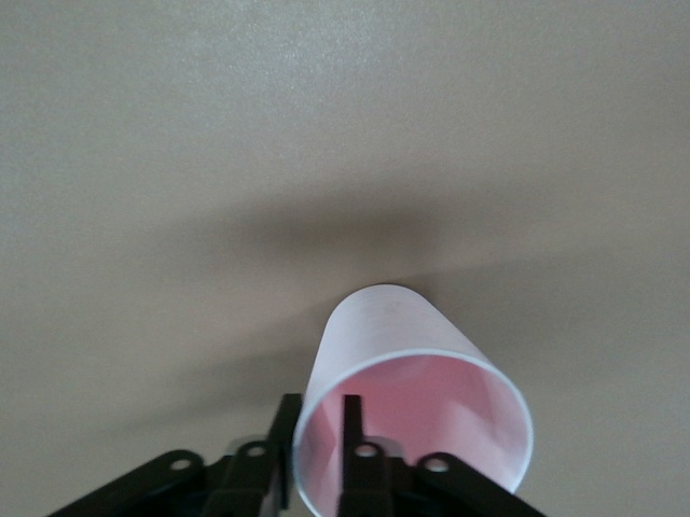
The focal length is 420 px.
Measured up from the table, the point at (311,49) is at 0 mm.
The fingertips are 46 mm off the table.
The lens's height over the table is 185 mm.
